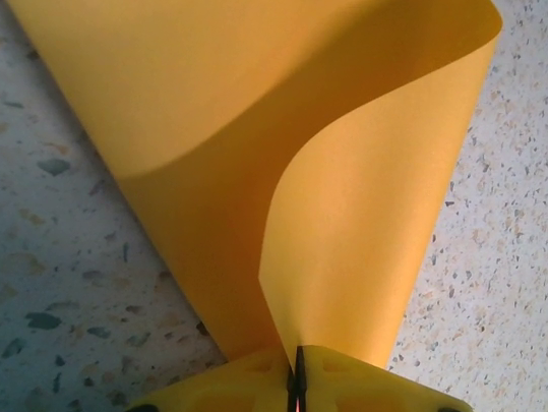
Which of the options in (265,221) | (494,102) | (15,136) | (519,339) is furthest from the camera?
(519,339)

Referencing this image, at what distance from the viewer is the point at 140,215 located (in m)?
0.074

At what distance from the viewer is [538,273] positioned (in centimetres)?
15.7

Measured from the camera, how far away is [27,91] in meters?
0.064

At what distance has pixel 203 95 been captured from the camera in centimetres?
7.4

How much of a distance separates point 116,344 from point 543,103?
0.159m

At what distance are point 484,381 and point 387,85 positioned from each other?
122mm

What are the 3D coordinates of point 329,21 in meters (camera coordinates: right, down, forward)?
(0.012, -0.040, 0.086)

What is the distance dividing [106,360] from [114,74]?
52 millimetres

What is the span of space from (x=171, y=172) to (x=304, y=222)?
0.096ft

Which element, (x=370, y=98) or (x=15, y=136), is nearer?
(x=15, y=136)

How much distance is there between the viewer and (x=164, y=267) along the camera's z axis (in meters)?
0.078

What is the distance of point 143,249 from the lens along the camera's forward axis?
0.076 m

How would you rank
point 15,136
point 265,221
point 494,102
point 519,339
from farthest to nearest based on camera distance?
point 519,339
point 494,102
point 265,221
point 15,136

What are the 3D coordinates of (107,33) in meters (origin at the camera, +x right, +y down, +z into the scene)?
(-0.027, -0.028, 0.065)

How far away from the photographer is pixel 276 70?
81mm

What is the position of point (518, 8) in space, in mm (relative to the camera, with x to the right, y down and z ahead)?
(79, -64, 126)

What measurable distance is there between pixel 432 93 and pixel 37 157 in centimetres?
8.2

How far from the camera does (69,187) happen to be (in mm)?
68

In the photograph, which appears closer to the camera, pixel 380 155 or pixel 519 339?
pixel 380 155

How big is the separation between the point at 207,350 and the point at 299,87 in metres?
0.060

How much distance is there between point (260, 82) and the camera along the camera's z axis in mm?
80

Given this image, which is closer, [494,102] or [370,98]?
[370,98]
